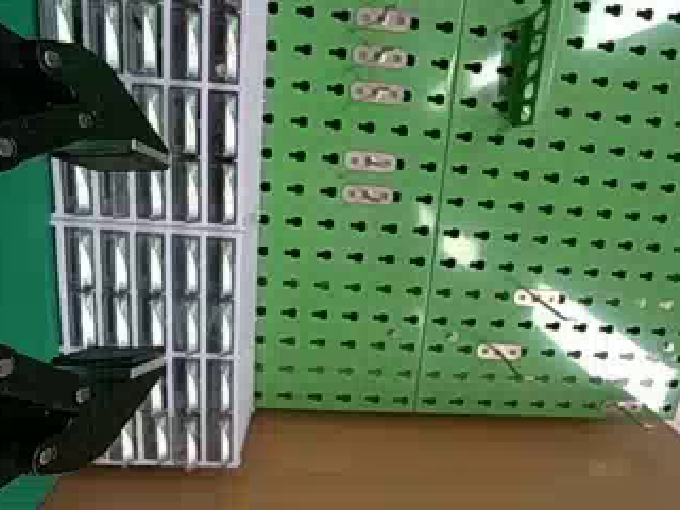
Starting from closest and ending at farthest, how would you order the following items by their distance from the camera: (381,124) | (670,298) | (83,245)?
(83,245), (381,124), (670,298)

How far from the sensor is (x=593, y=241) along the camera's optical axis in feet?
2.66

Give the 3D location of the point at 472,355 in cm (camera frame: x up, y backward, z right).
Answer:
(-19.2, -85.7, 25.2)

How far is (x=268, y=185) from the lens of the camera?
78.8cm

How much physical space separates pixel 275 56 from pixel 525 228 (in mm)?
512

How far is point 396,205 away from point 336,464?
1.462 feet

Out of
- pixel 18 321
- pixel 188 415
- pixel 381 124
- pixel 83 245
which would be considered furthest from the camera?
pixel 381 124

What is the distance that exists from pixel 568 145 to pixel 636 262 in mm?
262

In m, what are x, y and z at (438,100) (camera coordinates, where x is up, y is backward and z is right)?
(0.261, -0.772, 0.168)

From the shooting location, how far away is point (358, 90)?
738 millimetres

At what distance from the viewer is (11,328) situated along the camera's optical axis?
545mm

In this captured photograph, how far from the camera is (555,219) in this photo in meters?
0.80

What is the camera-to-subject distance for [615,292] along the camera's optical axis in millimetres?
835

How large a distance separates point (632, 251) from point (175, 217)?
782mm

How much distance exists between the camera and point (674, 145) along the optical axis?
772mm

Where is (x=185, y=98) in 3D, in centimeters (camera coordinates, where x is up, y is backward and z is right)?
(19.2, -57.4, -18.9)

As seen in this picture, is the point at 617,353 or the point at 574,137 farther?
the point at 617,353

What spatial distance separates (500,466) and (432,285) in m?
0.34

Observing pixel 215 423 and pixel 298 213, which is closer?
pixel 215 423

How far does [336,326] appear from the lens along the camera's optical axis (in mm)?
835

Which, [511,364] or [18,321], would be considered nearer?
[18,321]

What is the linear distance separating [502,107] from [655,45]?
0.27 metres

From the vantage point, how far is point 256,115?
0.69 m
